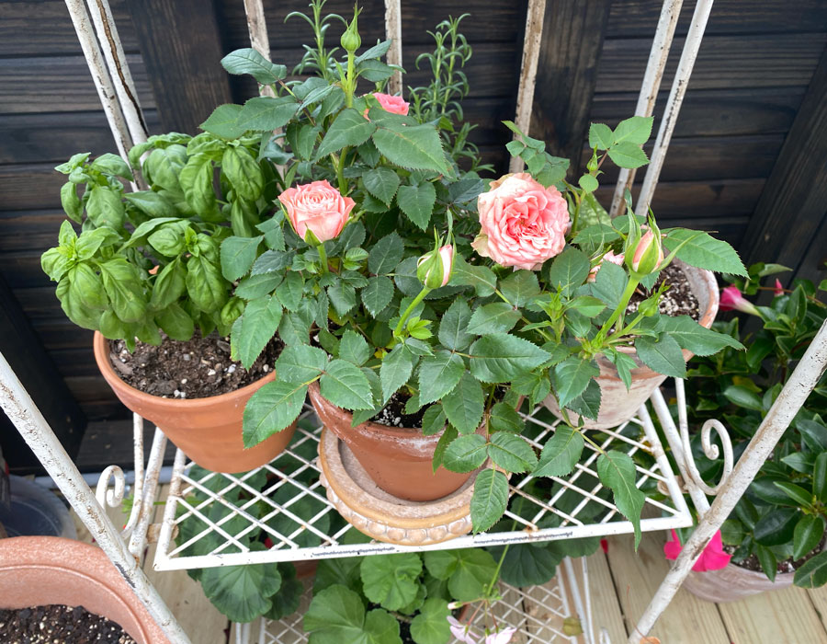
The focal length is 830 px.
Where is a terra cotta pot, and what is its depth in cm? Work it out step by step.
Position in the image: (198, 419)
Edges: (97, 366), (277, 454)
Size in the image = √((277 - 97)² + (454 - 366)²) = 200 px
Real size ≈ 18.2 cm
Depth = focal length × real size / size in the image = 830 × 18.2 / 200 = 75.5 cm
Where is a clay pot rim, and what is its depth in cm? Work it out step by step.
Position in the image: (158, 399)
Edges: (97, 366), (252, 394)
Size in the image = √((252 - 97)² + (394 - 366)²) = 158 px
Real size ≈ 13.9 cm
Depth = focal length × real size / size in the image = 830 × 13.9 / 158 = 73.0 cm
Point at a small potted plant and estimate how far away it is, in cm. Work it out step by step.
Position in the image: (169, 284)
Edges: (141, 143), (205, 466)
Size in the image = √((205 - 141)² + (466 - 143)²) = 329 px
Real size ≈ 27.9 cm
Depth = focal length × real size / size in the image = 830 × 27.9 / 329 = 70.4 cm
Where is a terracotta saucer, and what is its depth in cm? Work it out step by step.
Position in the image: (387, 506)
Edges: (322, 473), (466, 534)
Size in the image = √((466 - 322)² + (534 - 473)²) = 156 px
Real size ≈ 14.1 cm
Depth = focal length × real size / size in the image = 830 × 14.1 / 156 = 75.0 cm
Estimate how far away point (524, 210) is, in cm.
60.1
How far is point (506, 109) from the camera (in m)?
0.960
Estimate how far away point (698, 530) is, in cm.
76.3
